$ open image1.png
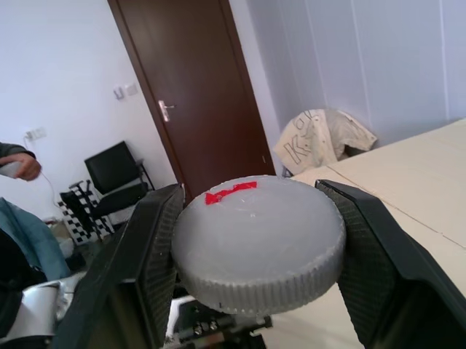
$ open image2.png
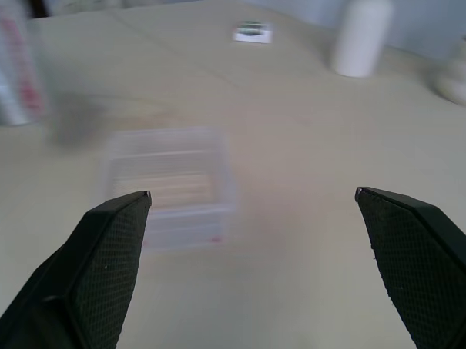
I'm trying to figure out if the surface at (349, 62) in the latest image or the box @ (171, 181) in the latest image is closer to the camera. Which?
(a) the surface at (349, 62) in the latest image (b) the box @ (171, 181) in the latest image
b
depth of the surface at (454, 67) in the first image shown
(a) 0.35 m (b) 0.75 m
b
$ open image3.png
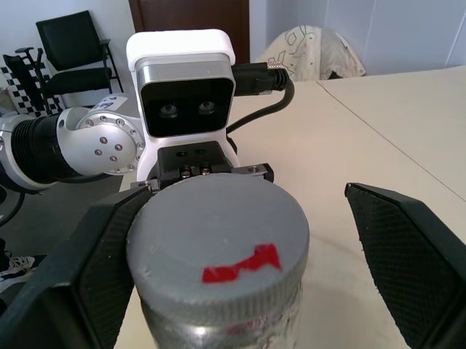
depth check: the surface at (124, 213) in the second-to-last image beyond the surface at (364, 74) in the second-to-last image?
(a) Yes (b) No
b
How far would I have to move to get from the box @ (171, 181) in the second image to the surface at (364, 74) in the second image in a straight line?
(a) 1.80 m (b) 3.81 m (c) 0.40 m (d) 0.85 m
c
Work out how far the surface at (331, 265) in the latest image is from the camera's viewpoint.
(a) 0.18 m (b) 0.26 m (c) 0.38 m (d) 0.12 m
b
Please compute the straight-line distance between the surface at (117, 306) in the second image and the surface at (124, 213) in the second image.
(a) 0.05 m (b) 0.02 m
b
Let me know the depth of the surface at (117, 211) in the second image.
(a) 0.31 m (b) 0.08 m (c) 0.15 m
b
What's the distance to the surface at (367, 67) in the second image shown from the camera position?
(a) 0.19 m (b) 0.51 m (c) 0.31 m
b
